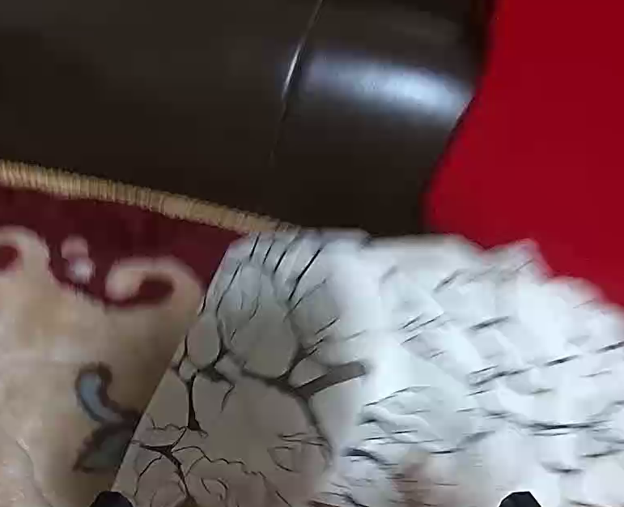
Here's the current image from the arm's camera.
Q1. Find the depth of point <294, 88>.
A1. Roughly 0.394 m.

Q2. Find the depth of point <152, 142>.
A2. Roughly 0.411 m.

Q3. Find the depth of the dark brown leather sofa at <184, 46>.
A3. Roughly 0.397 m.

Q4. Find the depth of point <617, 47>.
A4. Roughly 0.317 m.

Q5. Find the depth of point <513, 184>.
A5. Roughly 0.354 m.

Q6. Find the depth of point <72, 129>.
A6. Roughly 0.412 m.

